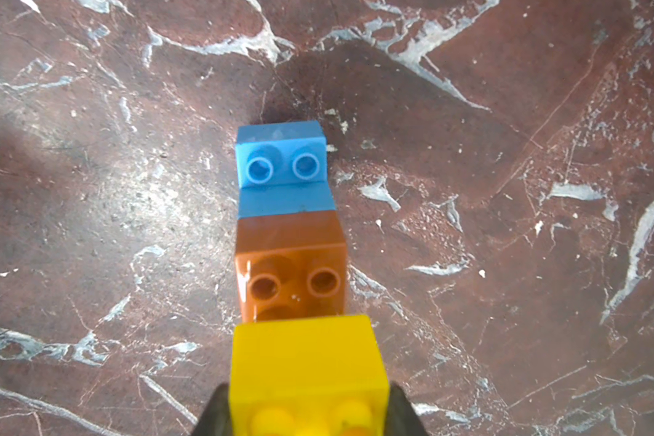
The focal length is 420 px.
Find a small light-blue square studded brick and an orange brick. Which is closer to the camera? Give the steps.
Small light-blue square studded brick: at (280, 152), depth: about 14.3 cm
Orange brick: at (293, 249), depth: about 11.4 cm
Compare the depths: 11.4 < 14.3
Closer: orange brick
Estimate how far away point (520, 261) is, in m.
0.25
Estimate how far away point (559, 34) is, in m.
0.20
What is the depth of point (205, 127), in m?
0.20
